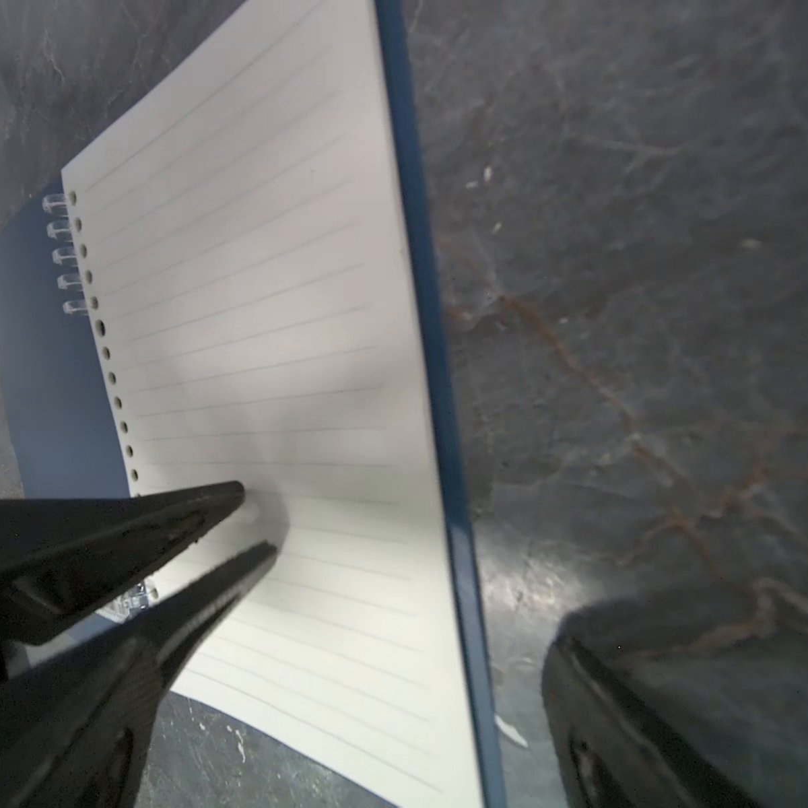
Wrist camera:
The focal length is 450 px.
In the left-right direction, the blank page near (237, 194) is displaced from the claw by 0.03 m to the left.
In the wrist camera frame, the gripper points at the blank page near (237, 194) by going up.
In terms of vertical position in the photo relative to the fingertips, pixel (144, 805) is further down.
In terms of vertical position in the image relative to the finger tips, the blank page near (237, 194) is further up.
